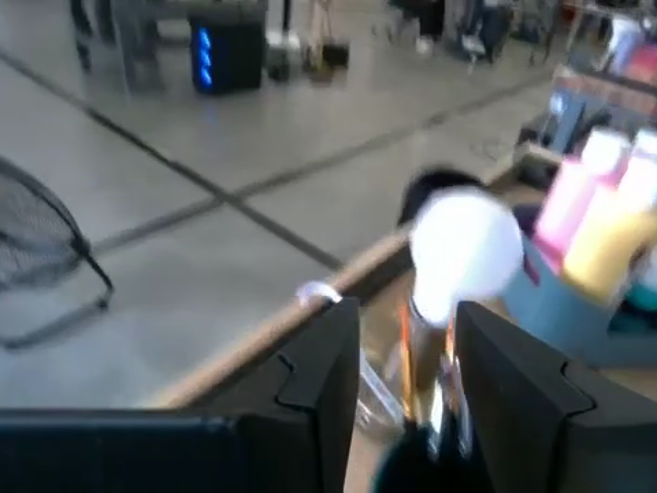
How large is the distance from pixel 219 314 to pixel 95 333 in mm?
365

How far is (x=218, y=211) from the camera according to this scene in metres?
2.056

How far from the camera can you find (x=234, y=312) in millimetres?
1537

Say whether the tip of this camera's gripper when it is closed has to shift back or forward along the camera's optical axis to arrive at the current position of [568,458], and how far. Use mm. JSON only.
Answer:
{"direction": "back", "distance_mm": 53}

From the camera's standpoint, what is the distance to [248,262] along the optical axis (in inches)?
69.93

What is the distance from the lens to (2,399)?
118.8 centimetres

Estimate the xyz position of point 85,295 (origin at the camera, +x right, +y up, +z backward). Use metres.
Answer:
(-0.785, -0.158, -1.508)

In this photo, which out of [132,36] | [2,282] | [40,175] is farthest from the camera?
[132,36]

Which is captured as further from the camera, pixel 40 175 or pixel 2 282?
pixel 40 175

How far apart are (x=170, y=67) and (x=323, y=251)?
2.594 m

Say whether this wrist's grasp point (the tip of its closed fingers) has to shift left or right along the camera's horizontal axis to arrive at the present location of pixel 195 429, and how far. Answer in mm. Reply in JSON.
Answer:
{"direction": "left", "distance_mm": 30}

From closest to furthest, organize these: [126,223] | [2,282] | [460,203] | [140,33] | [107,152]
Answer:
1. [460,203]
2. [2,282]
3. [126,223]
4. [107,152]
5. [140,33]

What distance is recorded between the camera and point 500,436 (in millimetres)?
76

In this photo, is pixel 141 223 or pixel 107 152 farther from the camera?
pixel 107 152

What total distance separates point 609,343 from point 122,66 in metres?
3.424

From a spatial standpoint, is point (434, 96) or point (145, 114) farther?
point (434, 96)

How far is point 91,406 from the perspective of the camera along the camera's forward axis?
3.927 feet

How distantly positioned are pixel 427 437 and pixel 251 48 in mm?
3632

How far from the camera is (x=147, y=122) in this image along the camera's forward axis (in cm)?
275.8

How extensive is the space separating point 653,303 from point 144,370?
1290mm

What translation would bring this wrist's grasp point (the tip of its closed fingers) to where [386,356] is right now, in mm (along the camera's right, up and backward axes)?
(22, -58, -204)

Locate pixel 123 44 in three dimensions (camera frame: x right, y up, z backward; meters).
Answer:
(-1.332, 1.324, -3.023)

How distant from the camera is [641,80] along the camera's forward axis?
4.636ft

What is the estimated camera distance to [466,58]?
5126 mm

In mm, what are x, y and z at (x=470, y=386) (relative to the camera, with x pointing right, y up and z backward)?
(30, -29, -90)

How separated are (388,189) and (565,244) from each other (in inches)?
84.63

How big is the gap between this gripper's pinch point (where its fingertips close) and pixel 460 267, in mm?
121
